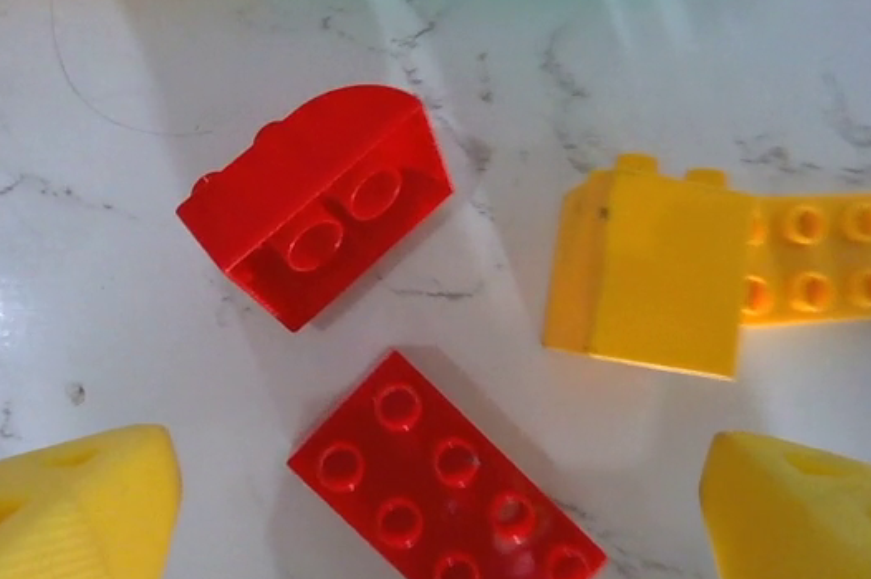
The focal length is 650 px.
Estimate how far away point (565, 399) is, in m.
0.156
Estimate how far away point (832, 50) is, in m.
0.174
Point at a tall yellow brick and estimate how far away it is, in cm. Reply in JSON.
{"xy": [646, 268], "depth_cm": 12.8}
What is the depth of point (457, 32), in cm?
16.0
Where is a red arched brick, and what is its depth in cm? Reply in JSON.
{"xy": [320, 227], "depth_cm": 12.9}
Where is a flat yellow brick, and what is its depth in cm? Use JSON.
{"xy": [842, 258], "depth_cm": 15.7}
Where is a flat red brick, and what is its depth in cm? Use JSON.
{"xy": [444, 503], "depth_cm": 12.9}
